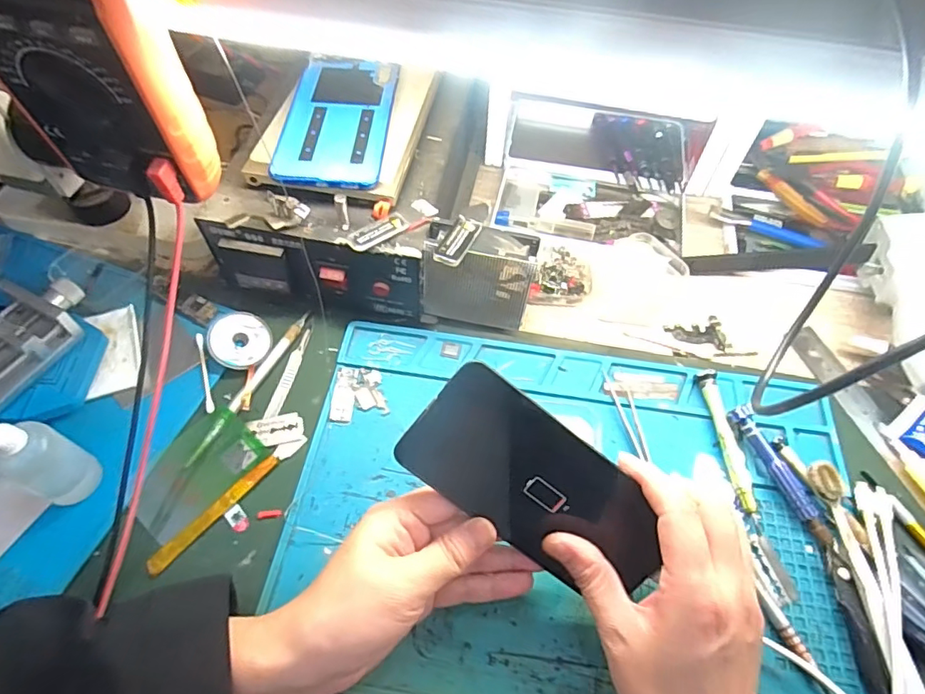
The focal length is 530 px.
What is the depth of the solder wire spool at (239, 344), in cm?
41.2
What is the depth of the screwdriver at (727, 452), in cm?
38.4
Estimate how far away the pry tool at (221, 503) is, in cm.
35.7
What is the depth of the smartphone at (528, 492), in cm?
28.9
